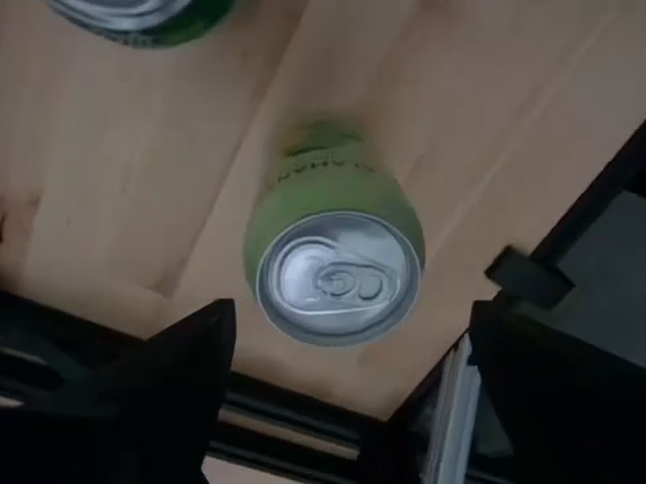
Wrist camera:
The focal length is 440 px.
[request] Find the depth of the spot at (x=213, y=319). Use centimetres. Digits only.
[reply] 9.0
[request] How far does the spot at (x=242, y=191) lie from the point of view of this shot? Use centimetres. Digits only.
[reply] 25.6
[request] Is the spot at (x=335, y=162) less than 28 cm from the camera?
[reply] Yes
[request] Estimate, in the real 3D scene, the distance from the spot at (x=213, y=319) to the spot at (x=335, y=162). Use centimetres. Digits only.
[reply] 7.9
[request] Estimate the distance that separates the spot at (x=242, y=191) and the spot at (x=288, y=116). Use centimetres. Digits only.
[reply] 5.2
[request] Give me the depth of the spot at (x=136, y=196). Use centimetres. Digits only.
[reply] 25.4
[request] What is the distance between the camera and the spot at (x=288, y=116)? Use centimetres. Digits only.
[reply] 23.6
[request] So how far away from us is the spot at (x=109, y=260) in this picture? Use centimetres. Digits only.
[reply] 27.2
